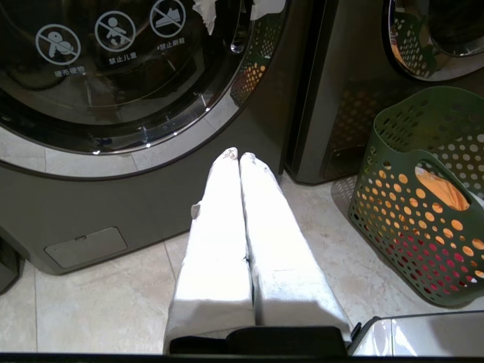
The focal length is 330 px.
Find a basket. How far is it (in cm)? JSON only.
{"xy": [420, 222], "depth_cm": 60.6}
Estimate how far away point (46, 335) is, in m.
0.71
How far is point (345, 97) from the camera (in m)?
0.69
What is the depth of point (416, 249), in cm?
65.3
